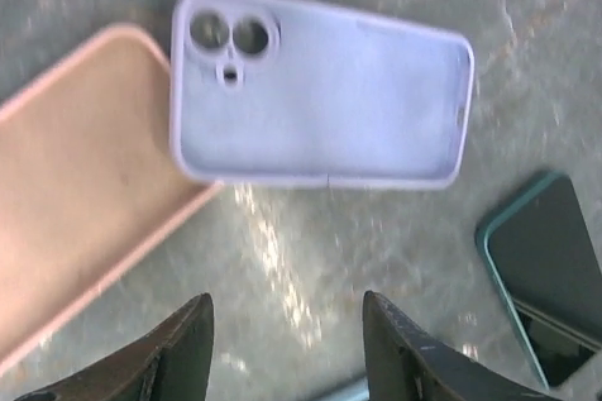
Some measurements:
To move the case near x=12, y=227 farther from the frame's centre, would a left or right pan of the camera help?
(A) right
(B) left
(A) right

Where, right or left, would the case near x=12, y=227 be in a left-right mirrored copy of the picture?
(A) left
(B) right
(B) right

